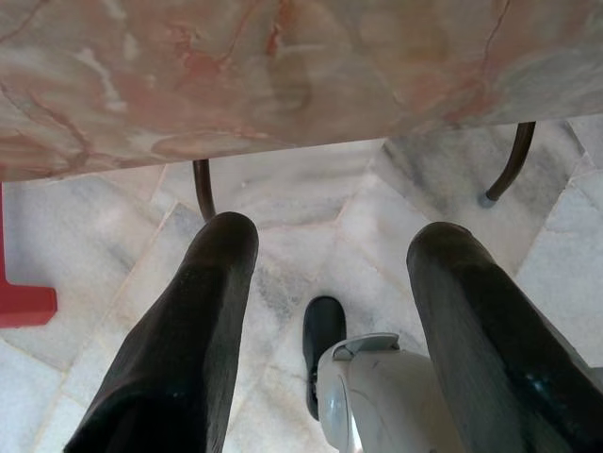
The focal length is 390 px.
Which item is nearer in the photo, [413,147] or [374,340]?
[374,340]

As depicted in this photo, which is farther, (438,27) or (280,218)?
(280,218)

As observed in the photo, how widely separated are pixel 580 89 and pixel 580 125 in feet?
1.506

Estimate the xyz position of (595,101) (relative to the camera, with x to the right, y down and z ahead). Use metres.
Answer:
(0.290, -0.119, 0.371)

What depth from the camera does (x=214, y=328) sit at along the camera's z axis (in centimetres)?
6.2

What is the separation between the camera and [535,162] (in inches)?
27.14

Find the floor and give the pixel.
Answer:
(310, 208)

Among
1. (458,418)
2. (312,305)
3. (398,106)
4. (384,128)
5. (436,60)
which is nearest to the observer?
(458,418)

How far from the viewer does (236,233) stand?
95 millimetres

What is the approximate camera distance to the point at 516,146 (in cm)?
54.7

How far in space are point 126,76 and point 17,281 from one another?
23.62 inches

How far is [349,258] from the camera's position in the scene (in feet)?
2.167

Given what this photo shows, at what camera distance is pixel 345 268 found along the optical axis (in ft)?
2.161

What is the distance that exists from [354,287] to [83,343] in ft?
1.535

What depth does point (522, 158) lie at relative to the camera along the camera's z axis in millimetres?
553

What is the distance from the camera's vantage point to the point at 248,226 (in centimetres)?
10.2

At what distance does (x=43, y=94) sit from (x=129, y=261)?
18.44 inches

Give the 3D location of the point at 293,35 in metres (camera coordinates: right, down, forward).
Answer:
(-0.004, -0.101, 0.204)
